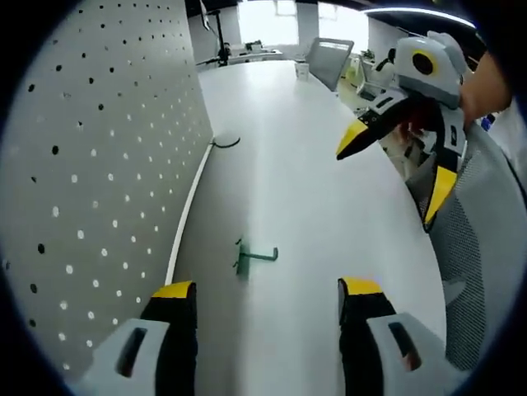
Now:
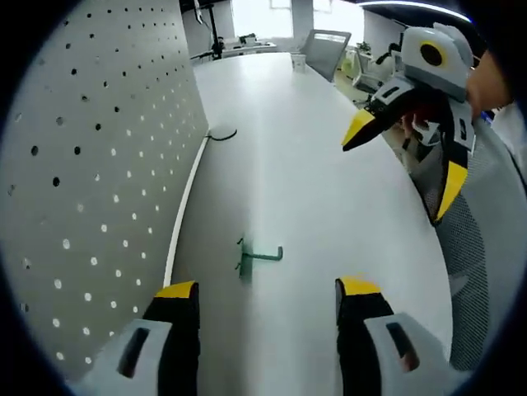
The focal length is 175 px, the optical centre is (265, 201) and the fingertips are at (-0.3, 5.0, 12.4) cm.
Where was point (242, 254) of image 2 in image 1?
[240, 254]
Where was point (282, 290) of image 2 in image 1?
[276, 288]
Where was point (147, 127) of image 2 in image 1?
[156, 134]
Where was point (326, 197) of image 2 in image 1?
[322, 203]
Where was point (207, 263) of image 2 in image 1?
[208, 262]
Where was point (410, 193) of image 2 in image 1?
[405, 200]
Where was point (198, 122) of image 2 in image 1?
[203, 130]
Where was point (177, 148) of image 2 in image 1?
[183, 155]
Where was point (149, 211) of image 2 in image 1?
[156, 211]
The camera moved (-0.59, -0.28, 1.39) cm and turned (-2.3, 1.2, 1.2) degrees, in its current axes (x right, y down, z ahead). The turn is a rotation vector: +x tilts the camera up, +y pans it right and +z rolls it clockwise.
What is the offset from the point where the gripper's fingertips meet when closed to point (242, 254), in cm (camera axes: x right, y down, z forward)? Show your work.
Same point in image 1: (240, 254)
Lens distortion: small
With the camera's turn undone = (240, 254) rotated by (2.3, -1.2, -1.2) degrees = (238, 247)
Shift in y = 247 - 254 = -7 px, too small to triangulate
Depth ~ 17.1 cm
Right of the camera ~ -2.3 cm
Down from the camera ~ 5.4 cm
From the fingertips = (right, down, depth) - fingertips = (-2.3, 5.4, 17.1) - (-0.3, 5.0, 12.4) = (-2.0, 0.4, 4.7) cm
Would the fingertips close on that exact spot? no
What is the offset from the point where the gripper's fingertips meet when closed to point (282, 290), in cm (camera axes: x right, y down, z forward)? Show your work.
Same point in image 1: (276, 288)
Lens distortion: small
With the camera's turn undone = (276, 288) rotated by (2.3, -1.2, -1.2) degrees = (274, 279)
Shift in y = 279 - 290 = -11 px
Pixels from centre = 279 - 201 = 78 px
Depth = (focal length * move down - pixels from centre * move ahead) / shift = (175 * (-0.28) - 78 * 1.39) / (-11) = (-49 - 108.42) / (-11) = -157.42 / (-11) = 14.3 cm
Right of the camera ~ 1.5 cm
Down from the camera ~ 8.0 cm
From the fingertips = (right, down, depth) - fingertips = (1.5, 8.0, 14.3) - (-0.3, 5.0, 12.4) = (1.8, 3.0, 1.9) cm
Would the fingertips close on that exact spot? no
